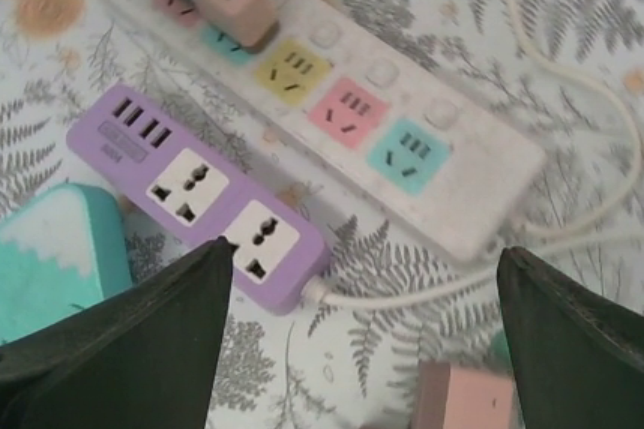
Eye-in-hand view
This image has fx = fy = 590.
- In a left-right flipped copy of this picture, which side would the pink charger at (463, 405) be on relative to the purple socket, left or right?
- Left.
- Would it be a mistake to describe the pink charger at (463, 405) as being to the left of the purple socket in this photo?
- Yes.
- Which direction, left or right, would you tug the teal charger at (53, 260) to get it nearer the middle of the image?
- Right.
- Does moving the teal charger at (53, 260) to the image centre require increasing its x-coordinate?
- Yes.
